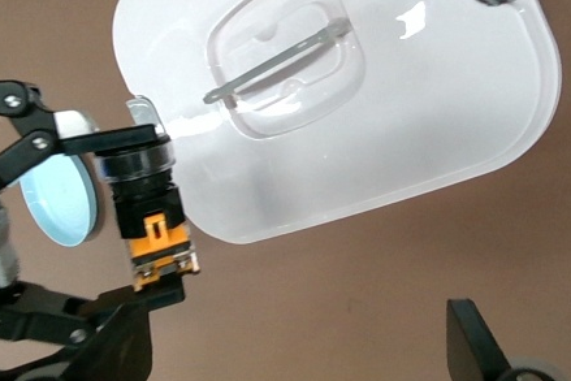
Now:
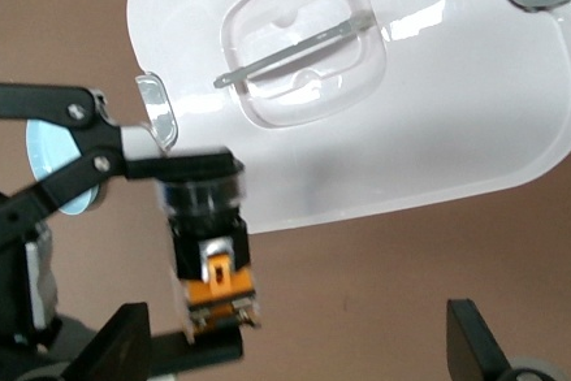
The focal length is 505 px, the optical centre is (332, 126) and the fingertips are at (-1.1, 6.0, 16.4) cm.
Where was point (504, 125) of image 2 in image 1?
[477, 115]
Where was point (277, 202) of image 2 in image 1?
[272, 209]
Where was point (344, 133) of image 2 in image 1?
[330, 136]
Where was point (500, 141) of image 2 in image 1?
[475, 131]
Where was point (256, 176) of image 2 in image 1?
[251, 185]
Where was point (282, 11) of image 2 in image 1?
[263, 25]
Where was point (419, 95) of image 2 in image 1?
[398, 93]
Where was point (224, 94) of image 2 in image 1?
[215, 111]
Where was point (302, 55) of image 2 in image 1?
[285, 65]
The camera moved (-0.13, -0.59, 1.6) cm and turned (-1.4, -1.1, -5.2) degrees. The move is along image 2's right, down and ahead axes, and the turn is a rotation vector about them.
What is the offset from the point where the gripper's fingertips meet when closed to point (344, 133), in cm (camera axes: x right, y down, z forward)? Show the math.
Match in image 1: (330, 136)
Lens distortion: small
Corrected for the turn = (330, 136) rotated by (1.4, 1.1, 5.2) degrees = (339, 124)
Parallax in y = 124 - 133 = -9 px, too small to triangulate
Estimated depth ~ 33.1 cm
Right of the camera = (x - centre x) * depth / focal length = (344 - 332) * 33.1 / 505 = 0.8 cm
Down from the camera = (y - centre y) * depth / focal length = (133 - 126) * 33.1 / 505 = 0.5 cm
Offset = (right, down, depth) - fingertips = (0.8, 0.5, 33.1) - (-1.1, 6.0, 16.4) = (1.9, -5.5, 16.7) cm
Is that point where the fingertips would close? no
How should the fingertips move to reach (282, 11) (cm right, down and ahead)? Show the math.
Match in image 1: (263, 25)
Lens distortion: small
Corrected for the turn = (263, 25) rotated by (1.4, 1.1, 5.2) degrees = (283, 7)
Parallax in y = 7 - 11 = -4 px, too small to triangulate
Estimated depth ~ 33.9 cm
Right of the camera = (x - centre x) * depth / focal length = (282 - 332) * 33.9 / 505 = -3.4 cm
Down from the camera = (y - centre y) * depth / focal length = (11 - 126) * 33.9 / 505 = -7.7 cm
Offset = (right, down, depth) - fingertips = (-3.4, -7.7, 33.9) - (-1.1, 6.0, 16.4) = (-2.3, -13.7, 17.5) cm
Is that point where the fingertips would close? no
